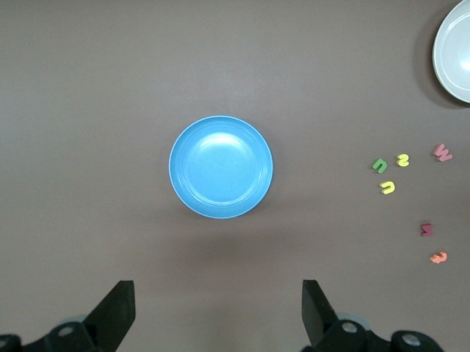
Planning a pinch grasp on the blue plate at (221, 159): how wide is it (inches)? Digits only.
7.7

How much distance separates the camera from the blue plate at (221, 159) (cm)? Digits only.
55.6

